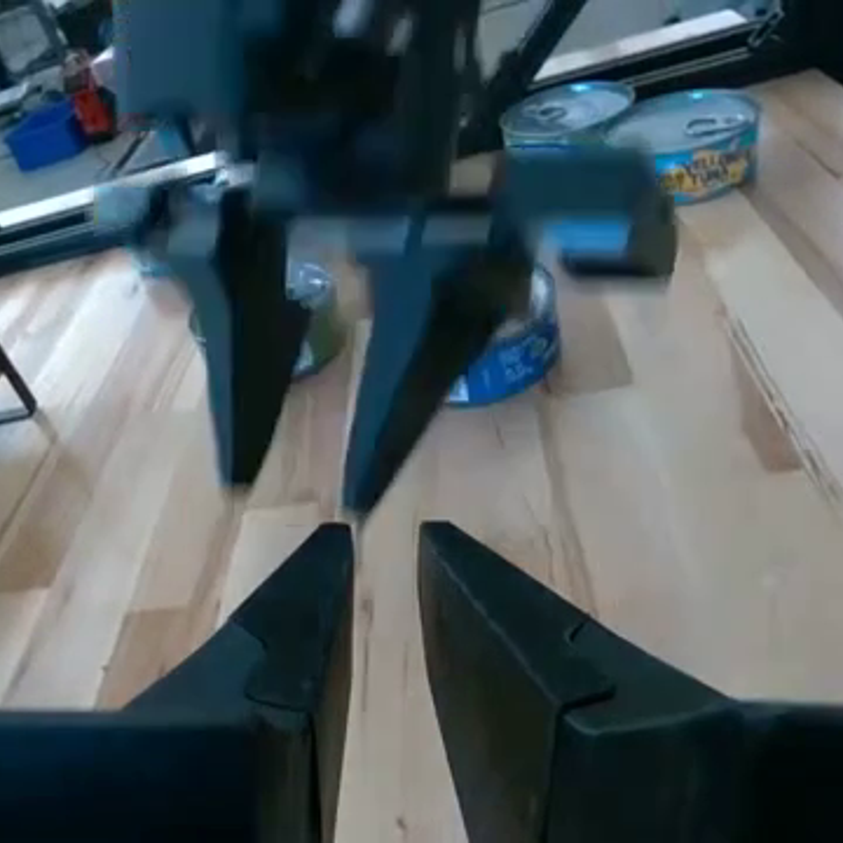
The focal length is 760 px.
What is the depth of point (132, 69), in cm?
17.5
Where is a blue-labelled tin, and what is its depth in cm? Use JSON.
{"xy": [518, 359], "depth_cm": 33.6}
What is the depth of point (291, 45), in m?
0.162
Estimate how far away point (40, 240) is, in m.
0.667
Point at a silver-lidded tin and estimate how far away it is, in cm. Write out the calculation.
Position in the image: (560, 118)
Endpoints: (502, 125), (632, 103)
Span in the image = sqrt((632 - 502)^2 + (125 - 103)^2) = 132 px
Physical span: about 8.3 cm
Depth = focal length * physical span / span in the image = 760 * 8.3 / 132 = 47.8 cm
